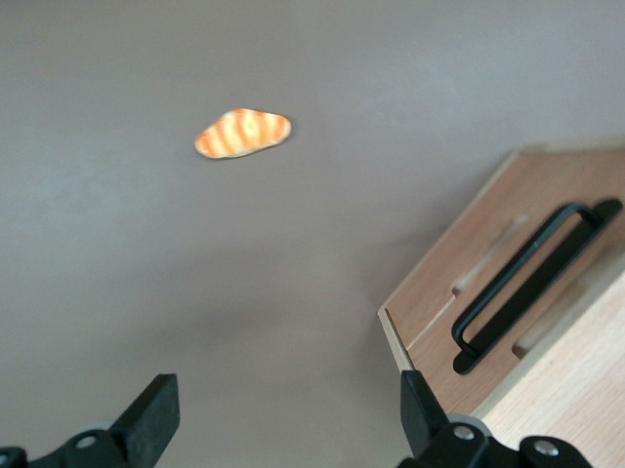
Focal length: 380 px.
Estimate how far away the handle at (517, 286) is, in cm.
33.0
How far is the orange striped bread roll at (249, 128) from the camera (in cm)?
54.0
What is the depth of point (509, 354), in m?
0.317
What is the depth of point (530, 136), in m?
0.560
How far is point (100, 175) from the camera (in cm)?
57.8
